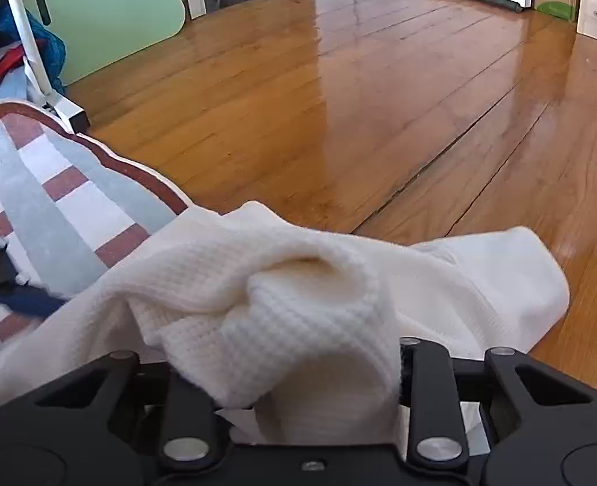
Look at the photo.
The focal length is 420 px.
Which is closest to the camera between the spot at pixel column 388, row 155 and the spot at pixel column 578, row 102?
the spot at pixel column 388, row 155
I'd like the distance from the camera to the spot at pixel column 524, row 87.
59.8 cm
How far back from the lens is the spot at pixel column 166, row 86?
70.3 cm
